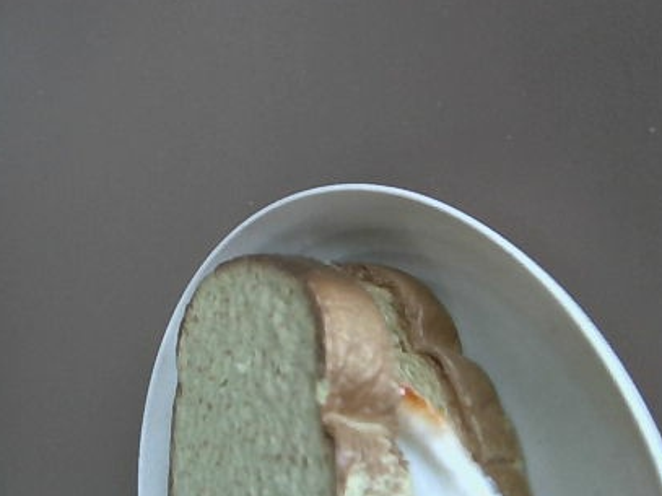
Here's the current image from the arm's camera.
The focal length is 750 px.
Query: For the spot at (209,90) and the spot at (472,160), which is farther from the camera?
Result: spot at (209,90)
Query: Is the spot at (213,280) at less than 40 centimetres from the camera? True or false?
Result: true
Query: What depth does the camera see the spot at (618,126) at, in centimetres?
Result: 19.3
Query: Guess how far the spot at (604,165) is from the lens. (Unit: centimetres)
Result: 19.5
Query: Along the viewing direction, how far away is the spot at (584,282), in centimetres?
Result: 19.7
